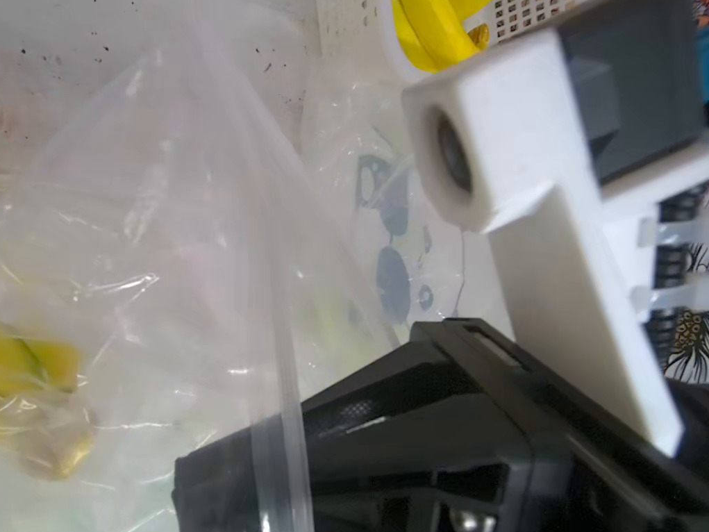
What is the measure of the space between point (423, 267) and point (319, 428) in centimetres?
39.7

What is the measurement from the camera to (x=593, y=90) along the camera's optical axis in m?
0.10

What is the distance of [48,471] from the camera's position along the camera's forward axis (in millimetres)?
246

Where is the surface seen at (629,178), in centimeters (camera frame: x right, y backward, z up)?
(5.4, -10.7, 1.6)

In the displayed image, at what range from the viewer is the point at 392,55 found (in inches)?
13.60

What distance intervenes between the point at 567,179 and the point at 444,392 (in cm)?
6.3

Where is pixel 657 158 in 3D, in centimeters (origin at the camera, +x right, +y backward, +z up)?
(5.9, -10.7, 1.9)

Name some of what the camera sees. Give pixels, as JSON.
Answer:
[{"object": "zip-top bag", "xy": [130, 256]}]

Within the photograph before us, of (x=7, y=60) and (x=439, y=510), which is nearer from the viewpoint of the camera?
(x=439, y=510)

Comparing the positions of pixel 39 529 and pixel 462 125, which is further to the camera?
pixel 39 529

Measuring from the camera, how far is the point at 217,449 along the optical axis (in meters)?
0.12

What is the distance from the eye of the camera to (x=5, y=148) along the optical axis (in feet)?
0.82

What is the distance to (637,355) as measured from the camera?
0.351ft

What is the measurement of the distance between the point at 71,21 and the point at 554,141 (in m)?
0.31

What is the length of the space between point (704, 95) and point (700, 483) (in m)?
0.07

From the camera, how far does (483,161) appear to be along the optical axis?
9.5 centimetres

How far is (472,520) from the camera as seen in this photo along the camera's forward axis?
11.0cm

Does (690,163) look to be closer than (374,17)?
Yes
